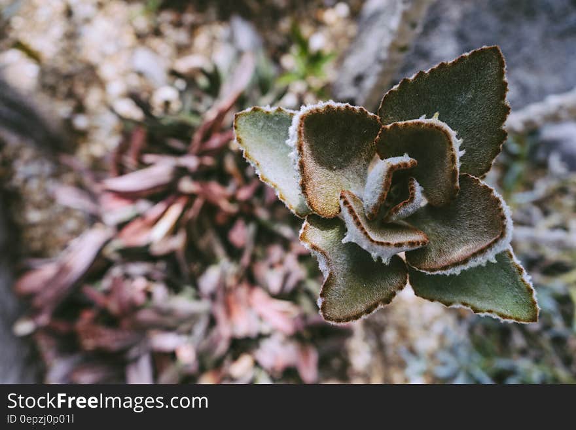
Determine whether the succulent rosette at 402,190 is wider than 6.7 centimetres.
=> yes
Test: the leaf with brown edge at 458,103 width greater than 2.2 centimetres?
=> yes
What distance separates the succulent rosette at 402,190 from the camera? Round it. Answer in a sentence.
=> I'd say 23 centimetres.
